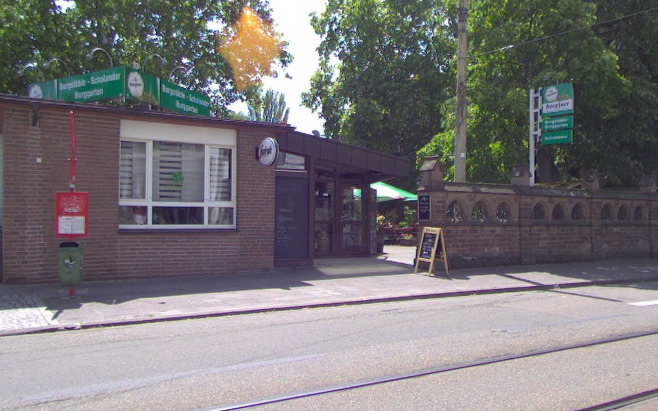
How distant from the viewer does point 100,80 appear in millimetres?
11154

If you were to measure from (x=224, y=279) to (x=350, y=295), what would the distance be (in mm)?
2772

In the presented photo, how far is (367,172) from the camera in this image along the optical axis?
1653cm

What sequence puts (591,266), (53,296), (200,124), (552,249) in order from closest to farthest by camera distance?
1. (53,296)
2. (200,124)
3. (591,266)
4. (552,249)

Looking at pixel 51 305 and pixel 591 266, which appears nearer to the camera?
pixel 51 305

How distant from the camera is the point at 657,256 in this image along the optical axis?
19378mm

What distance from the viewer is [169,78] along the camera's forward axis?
12517mm

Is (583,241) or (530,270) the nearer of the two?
(530,270)

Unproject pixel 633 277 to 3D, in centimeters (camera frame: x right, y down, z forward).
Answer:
(767, 176, 1456)

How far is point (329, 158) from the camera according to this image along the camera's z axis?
16.0 metres

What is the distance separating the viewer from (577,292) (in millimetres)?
11194

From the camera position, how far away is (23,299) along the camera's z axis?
27.9 ft

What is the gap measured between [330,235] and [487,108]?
284 inches

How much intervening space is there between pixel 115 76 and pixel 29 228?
335cm

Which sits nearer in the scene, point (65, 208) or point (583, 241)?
point (65, 208)

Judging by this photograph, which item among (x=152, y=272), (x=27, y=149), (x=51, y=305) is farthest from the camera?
(x=152, y=272)

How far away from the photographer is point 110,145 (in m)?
11.1

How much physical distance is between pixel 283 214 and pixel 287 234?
490mm

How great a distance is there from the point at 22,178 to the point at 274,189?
224 inches

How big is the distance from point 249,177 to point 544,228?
9661mm

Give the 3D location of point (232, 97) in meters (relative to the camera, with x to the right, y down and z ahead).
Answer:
(-5.32, -5.67, 30.02)

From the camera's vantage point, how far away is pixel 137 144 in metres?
11.9

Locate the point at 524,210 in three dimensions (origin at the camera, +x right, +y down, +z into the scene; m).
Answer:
(5.69, 0.13, 16.66)
